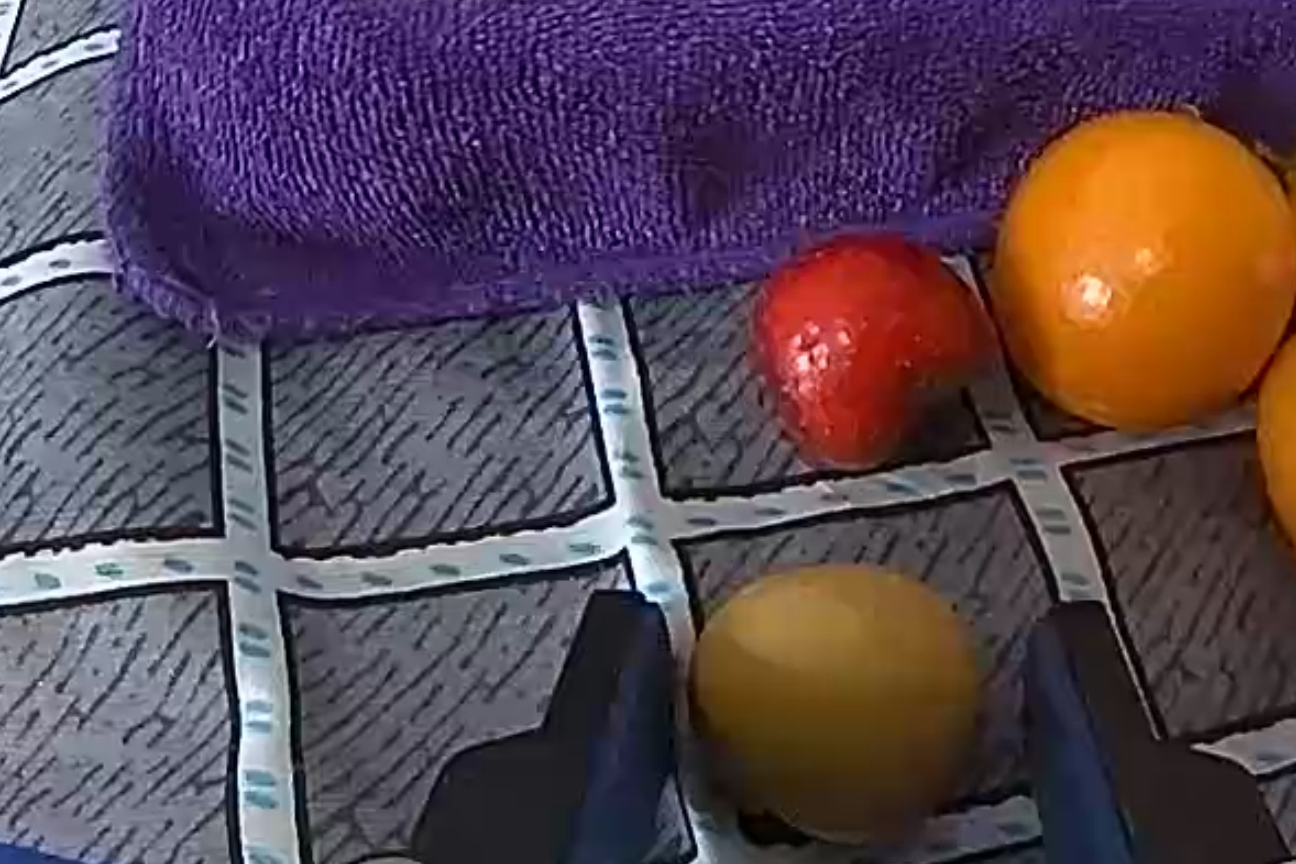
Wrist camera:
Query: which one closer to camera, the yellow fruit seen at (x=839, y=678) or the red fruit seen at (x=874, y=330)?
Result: The yellow fruit is closest.
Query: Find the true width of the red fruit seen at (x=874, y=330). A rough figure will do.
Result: 2 cm, roughly.
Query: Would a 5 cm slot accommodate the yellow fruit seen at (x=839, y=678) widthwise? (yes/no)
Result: Yes.
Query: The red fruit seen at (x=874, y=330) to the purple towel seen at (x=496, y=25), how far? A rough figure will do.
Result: It comes to 5 cm.
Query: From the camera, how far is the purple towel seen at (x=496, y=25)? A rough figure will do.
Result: 12 cm or so.
